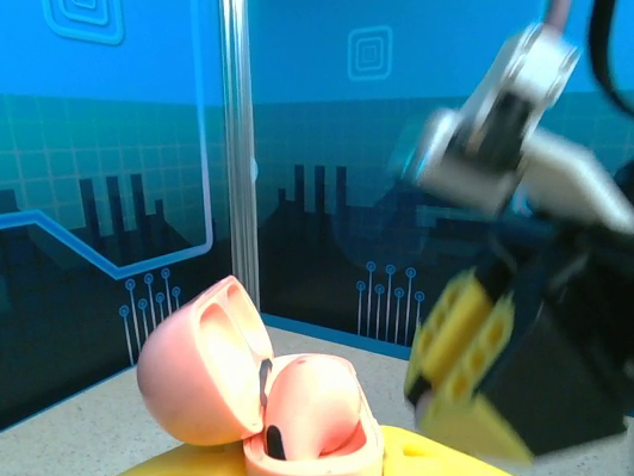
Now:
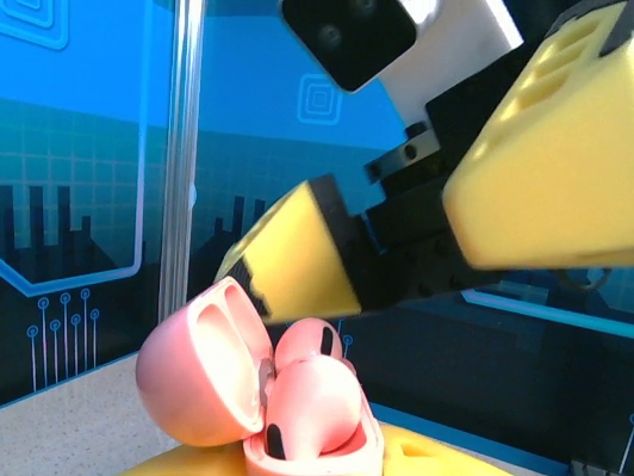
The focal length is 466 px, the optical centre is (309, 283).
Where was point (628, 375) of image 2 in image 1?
out of view
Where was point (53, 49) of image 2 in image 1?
[111, 45]
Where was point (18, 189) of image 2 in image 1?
[97, 181]
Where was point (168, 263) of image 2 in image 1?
[238, 237]
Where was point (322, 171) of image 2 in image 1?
[378, 128]
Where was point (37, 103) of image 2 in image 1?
[104, 98]
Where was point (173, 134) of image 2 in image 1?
[229, 111]
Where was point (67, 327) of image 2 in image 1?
[153, 305]
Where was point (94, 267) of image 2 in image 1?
[171, 248]
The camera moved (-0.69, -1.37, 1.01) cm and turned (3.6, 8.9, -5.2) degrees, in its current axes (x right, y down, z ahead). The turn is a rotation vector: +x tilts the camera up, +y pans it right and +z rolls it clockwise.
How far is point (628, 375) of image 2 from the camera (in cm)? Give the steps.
Same point in image 1: out of view, so can't triangulate
Estimated depth: about 62.5 cm
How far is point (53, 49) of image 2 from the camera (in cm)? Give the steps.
Same point in image 1: (111, 45)
Lens distortion: small
With the camera's turn undone = (111, 45) rotated by (-3.6, -8.9, 5.2) degrees = (50, 43)
Parallax in y = 43 - 49 = -6 px, too small to triangulate
Estimated depth: about 61.5 cm
